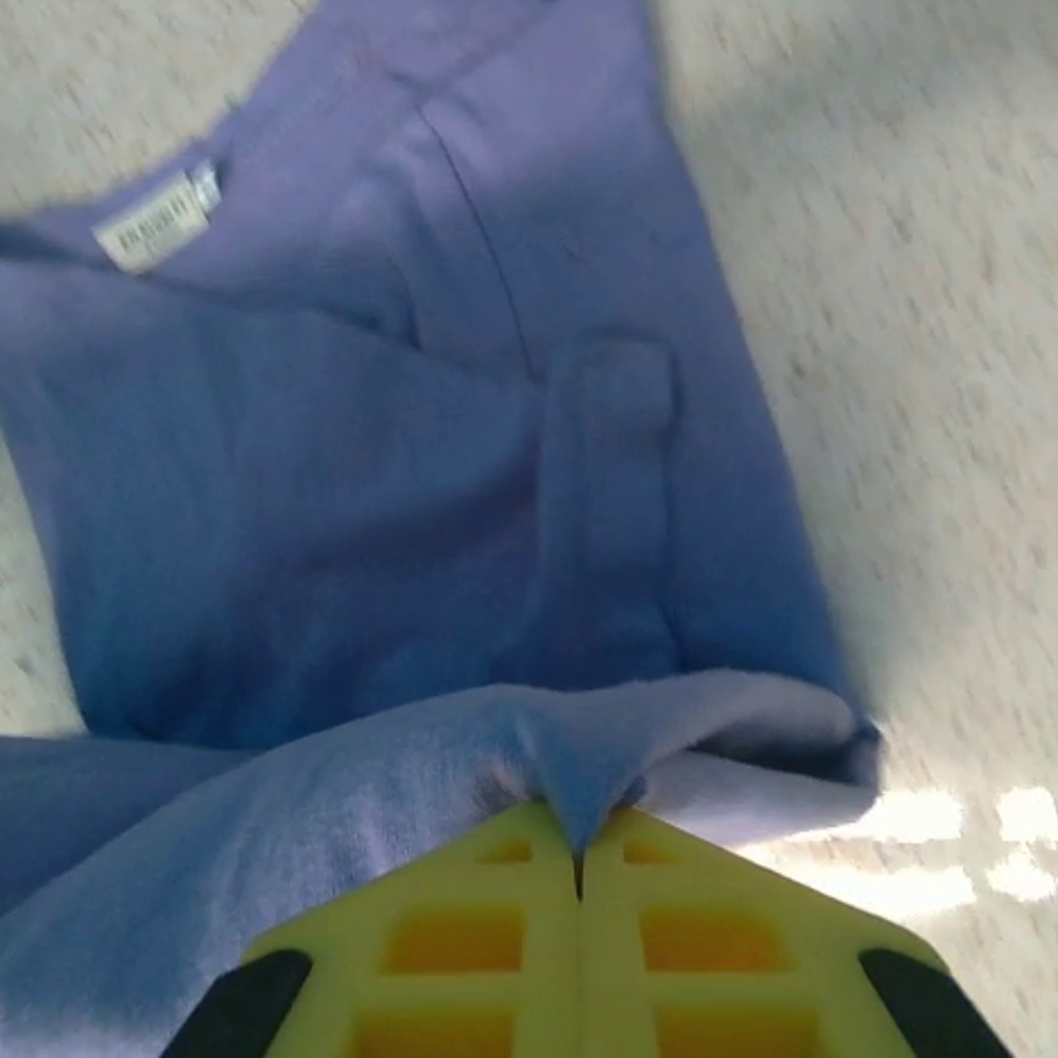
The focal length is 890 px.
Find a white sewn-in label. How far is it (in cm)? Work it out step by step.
Location: (150, 231)
Opposite edges: (149, 196), (182, 247)
Apparent span = √((182 − 149)² + (247 − 196)²) = 61 px
Actual span ≈ 2.1 cm
Distance from the camera = focal length × actual span ÷ apparent span = 890 × 2.1 ÷ 61 = 30.6 cm
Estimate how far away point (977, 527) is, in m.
0.232
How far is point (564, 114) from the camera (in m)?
0.247
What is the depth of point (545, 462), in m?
0.255
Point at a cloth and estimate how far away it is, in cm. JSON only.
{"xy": [408, 482], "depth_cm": 27.3}
